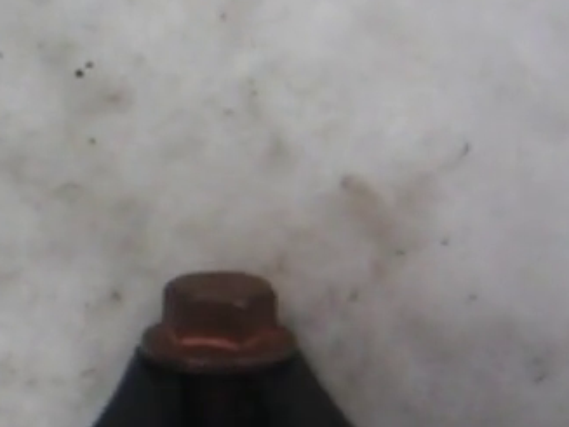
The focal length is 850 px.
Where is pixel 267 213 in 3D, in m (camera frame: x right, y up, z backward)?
(-0.003, 0.000, -0.124)

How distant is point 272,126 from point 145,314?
33 mm

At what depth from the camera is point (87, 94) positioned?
0.119 meters

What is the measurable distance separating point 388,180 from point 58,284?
50 millimetres

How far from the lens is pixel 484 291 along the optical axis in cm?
12.8

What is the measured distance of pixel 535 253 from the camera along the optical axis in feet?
0.423

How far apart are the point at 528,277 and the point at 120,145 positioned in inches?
2.45

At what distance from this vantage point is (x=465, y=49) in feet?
0.412

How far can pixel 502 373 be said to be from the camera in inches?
5.10

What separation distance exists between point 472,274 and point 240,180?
3.7 cm

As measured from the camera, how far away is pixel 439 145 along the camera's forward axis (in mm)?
126

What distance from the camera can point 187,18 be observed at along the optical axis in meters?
0.120

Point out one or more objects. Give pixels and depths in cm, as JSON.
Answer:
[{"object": "copper-coloured bolt", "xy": [218, 321], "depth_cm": 11.0}]

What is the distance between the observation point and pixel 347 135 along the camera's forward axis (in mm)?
124

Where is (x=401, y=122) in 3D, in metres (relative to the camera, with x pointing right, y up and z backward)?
(0.017, 0.013, -0.125)
